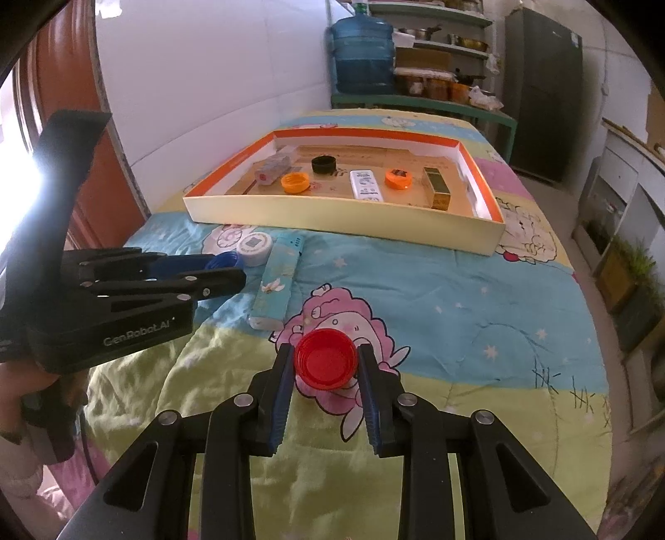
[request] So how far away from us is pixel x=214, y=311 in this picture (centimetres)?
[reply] Roughly 16.7 centimetres
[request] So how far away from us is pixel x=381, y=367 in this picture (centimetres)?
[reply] Roughly 13.2 centimetres
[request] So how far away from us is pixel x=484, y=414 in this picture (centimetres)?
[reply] Roughly 6.2 centimetres
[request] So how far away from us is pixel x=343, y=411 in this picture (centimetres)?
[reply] Roughly 11.8 centimetres
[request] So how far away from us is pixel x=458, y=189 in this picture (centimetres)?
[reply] Roughly 25.3 centimetres
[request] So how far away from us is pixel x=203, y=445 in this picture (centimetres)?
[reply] Roughly 6.0 centimetres
